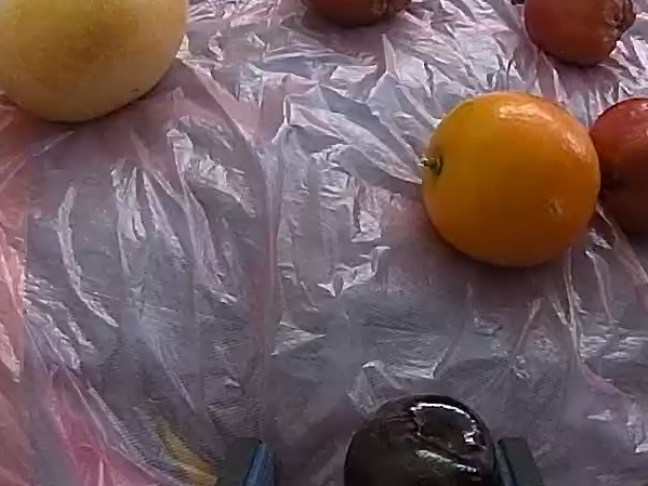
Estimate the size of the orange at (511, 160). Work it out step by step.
True span ≈ 3.6 cm
Edges: (511, 92), (511, 265)
Span in pixels = 265 - 92 = 173 px
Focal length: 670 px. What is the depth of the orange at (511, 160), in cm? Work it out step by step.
Depth = focal length × true span / span in pixels = 670 × 3.6 / 173 = 13.9 cm
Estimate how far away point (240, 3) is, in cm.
17.7
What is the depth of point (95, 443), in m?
0.10
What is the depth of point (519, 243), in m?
0.13
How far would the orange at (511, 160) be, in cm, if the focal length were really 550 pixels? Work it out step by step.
Depth = focal length × true span / span in pixels = 550 × 3.6 / 173 = 11.4 cm
